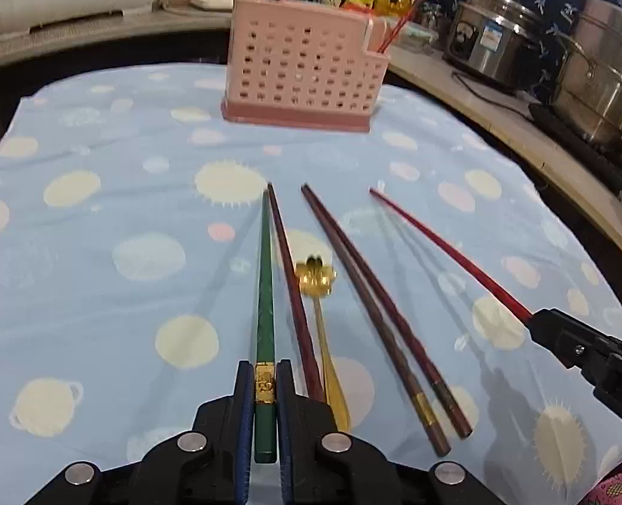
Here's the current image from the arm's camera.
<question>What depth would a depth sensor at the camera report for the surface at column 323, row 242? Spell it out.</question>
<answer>Twenty-eight centimetres</answer>
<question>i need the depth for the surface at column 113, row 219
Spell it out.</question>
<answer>Twenty-four centimetres</answer>
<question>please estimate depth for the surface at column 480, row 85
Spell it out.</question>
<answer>Eighty centimetres</answer>
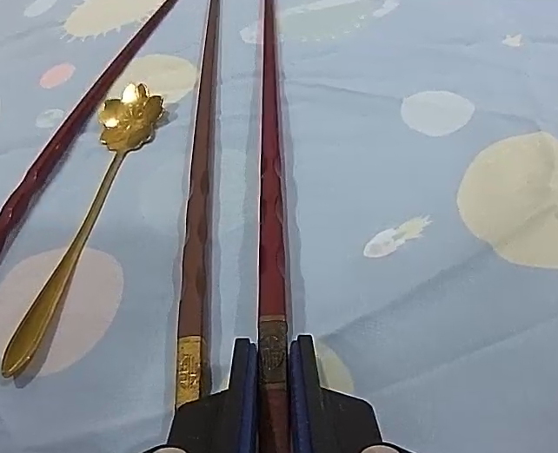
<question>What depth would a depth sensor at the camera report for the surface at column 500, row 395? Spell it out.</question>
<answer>Eleven centimetres</answer>
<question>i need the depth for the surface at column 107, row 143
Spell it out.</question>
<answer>Twenty centimetres</answer>
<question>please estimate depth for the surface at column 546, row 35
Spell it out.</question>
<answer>Twenty centimetres</answer>
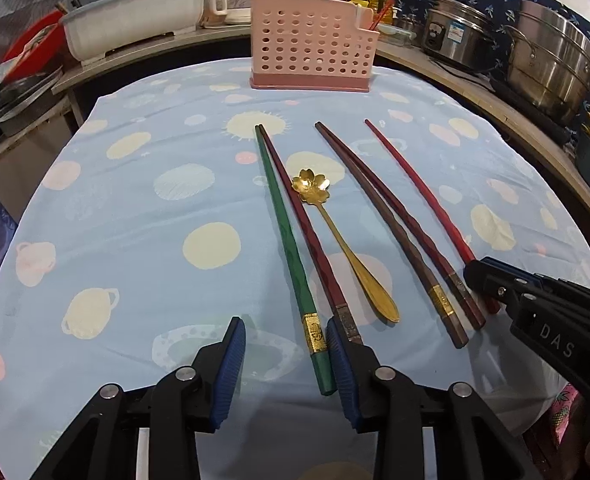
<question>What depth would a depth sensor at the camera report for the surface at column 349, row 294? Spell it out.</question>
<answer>Fourteen centimetres</answer>
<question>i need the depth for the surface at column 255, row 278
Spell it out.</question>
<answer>Fourteen centimetres</answer>
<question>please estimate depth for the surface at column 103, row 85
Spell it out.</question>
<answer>Forty-four centimetres</answer>
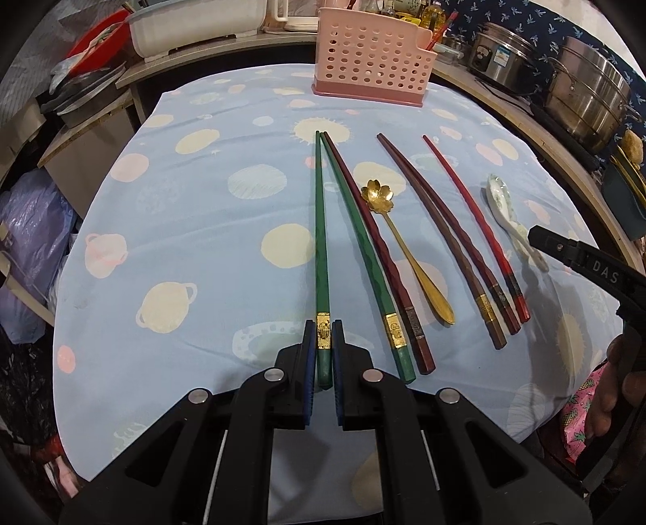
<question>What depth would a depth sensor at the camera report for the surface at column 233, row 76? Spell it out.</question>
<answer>Thirty-seven centimetres</answer>
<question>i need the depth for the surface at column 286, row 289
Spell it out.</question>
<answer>Fourteen centimetres</answer>
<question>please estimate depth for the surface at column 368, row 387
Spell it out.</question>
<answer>Seven centimetres</answer>
